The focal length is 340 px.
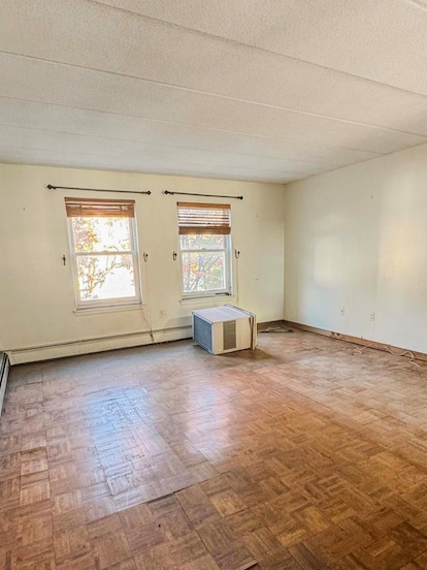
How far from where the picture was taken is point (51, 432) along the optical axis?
2.42 m

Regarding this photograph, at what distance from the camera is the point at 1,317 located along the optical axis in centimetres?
393

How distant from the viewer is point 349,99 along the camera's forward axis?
253 centimetres

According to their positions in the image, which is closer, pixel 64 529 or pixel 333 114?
pixel 64 529

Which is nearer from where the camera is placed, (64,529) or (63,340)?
(64,529)

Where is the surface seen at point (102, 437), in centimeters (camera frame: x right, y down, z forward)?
(-79, 109, 234)

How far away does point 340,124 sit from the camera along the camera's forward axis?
3026mm

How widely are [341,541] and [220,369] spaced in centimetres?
238

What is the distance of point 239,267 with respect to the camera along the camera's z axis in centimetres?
533

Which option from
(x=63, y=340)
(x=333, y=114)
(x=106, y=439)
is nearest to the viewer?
(x=106, y=439)

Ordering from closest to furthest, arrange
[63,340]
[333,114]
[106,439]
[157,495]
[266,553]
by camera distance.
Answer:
1. [266,553]
2. [157,495]
3. [106,439]
4. [333,114]
5. [63,340]

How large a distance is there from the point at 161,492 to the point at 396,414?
1.85m

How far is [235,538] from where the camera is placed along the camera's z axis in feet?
4.64

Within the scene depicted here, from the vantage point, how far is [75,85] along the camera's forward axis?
2195 mm

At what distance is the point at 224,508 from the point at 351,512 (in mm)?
615

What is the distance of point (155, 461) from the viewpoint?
80.2 inches

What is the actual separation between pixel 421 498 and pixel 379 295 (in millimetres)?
2914

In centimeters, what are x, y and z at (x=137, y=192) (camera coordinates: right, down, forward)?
(-96, -114, 454)

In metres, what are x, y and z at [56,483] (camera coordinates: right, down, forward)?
(-0.90, 1.14, 1.85)

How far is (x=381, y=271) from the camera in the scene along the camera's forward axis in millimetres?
4183

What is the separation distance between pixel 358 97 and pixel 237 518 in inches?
108

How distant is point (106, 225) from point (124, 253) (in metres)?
0.40

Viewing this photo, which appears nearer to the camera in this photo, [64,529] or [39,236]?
[64,529]
